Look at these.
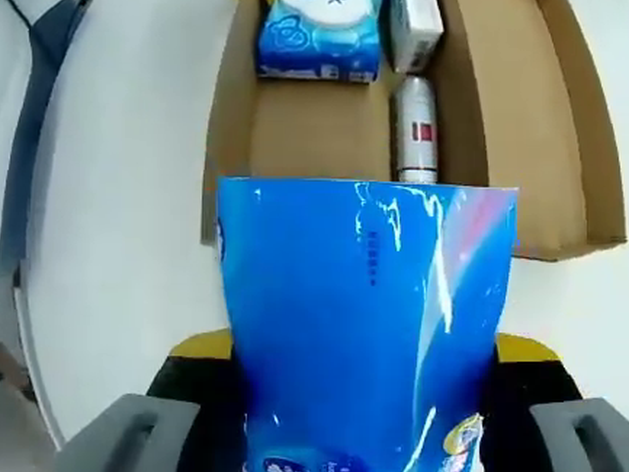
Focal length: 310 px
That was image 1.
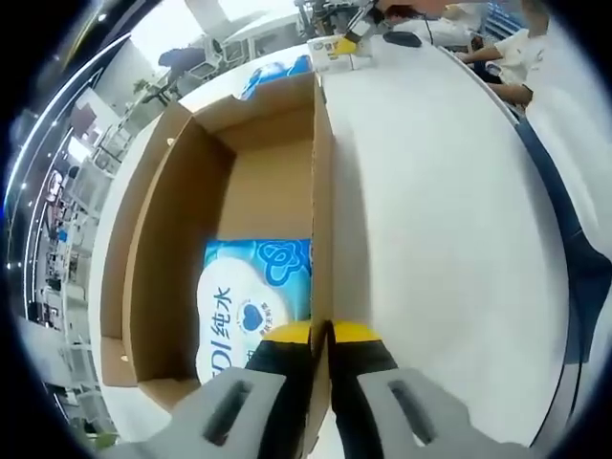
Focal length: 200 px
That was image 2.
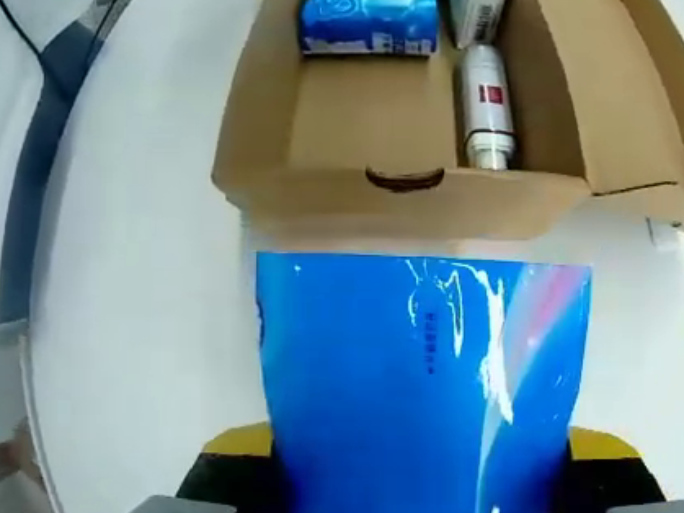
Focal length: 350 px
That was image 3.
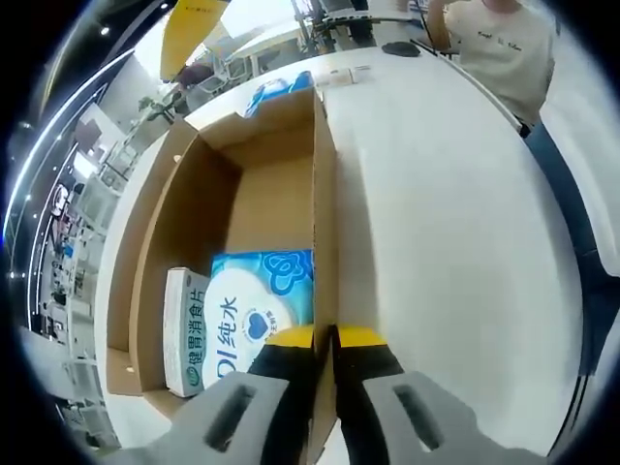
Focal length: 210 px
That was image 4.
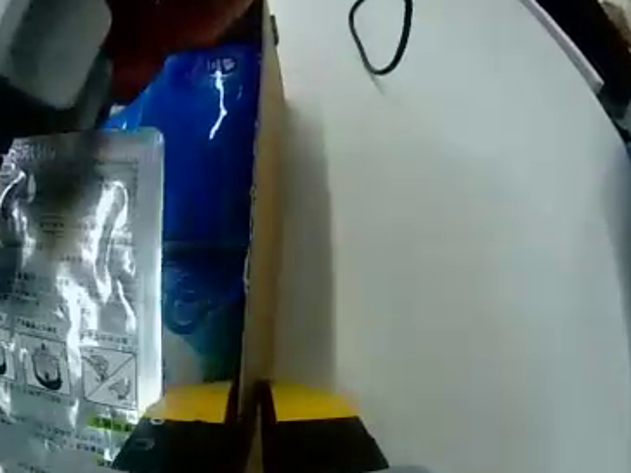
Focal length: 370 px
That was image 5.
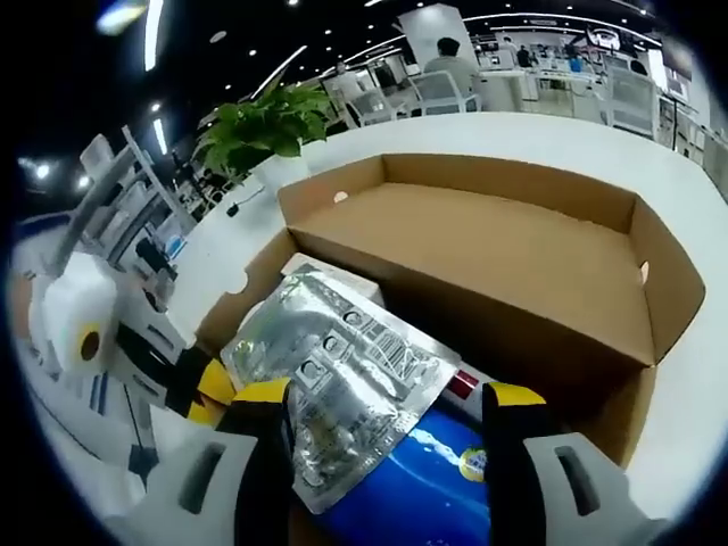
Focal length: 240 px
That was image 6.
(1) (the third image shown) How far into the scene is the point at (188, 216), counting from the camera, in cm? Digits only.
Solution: 22.6
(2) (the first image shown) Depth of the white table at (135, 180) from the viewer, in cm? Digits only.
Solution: 23.8
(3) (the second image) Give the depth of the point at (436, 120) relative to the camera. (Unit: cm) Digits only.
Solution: 19.6
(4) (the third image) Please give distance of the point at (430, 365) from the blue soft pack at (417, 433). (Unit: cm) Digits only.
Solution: 1.7
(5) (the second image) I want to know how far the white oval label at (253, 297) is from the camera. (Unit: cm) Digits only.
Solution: 11.5
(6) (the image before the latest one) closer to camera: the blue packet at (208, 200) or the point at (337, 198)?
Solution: blue packet at (208, 200)
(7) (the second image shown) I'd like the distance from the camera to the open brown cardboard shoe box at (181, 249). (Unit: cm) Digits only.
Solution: 17.1
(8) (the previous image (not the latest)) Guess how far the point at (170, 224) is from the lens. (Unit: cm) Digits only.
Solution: 13.9
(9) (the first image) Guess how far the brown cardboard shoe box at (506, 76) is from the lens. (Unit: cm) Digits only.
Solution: 15.9
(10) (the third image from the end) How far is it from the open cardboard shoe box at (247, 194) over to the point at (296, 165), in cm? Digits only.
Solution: 7.1
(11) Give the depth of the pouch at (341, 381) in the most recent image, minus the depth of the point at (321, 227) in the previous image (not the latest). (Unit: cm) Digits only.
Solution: -8.9
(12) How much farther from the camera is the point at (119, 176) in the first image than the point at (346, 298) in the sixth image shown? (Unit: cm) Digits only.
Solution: 7.8
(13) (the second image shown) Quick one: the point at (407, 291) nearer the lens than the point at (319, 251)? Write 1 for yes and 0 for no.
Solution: 0
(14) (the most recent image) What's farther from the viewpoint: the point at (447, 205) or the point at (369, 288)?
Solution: point at (447, 205)
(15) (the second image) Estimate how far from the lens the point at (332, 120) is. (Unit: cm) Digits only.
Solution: 23.2
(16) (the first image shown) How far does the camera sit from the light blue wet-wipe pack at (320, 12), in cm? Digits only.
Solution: 18.1
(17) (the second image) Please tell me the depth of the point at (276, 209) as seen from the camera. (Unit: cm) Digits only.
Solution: 20.3
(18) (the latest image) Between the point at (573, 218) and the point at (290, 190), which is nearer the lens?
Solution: point at (573, 218)
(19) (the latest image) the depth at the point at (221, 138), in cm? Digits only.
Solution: 41.1
